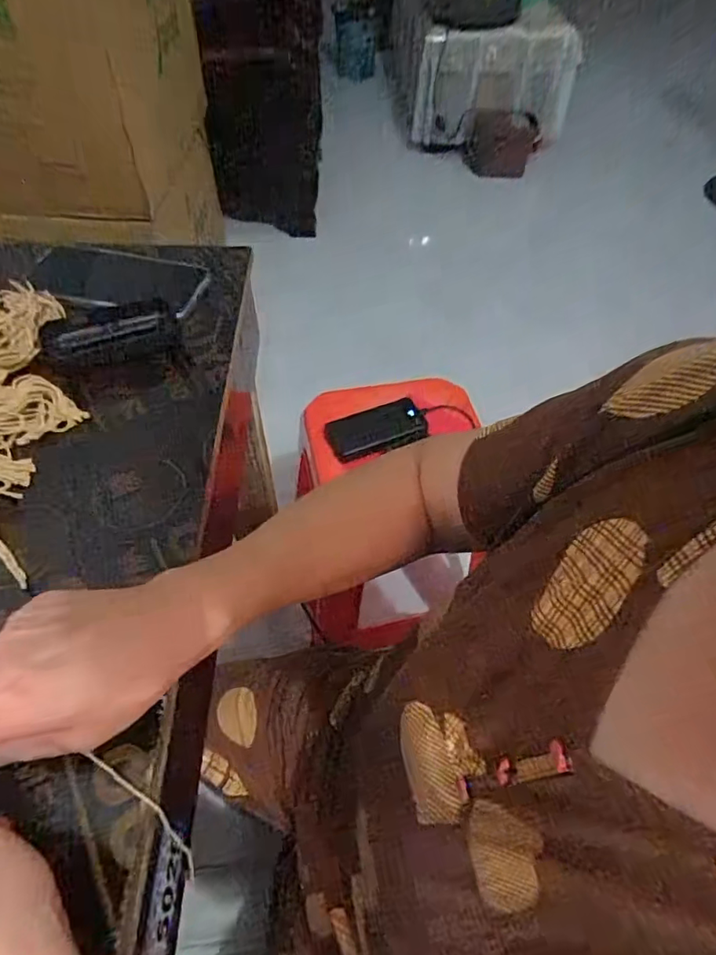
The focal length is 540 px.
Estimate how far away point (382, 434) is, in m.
0.87
